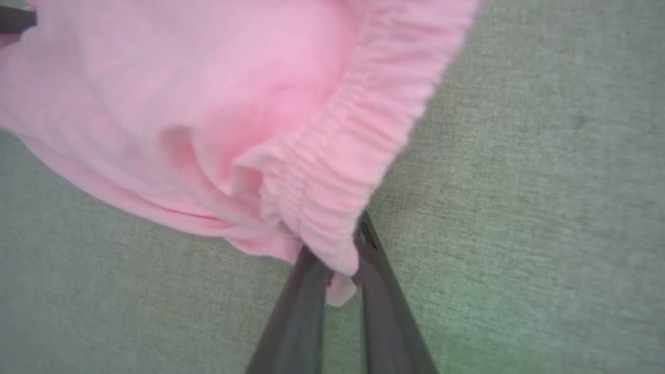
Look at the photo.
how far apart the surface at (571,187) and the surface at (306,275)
Around 9.0 cm.
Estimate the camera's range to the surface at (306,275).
Around 7.1 cm.
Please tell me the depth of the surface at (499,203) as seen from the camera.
Around 8.7 cm.
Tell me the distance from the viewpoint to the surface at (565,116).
Around 8.6 cm.
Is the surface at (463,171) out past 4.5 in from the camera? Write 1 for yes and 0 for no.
0
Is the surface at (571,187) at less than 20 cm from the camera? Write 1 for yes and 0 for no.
1
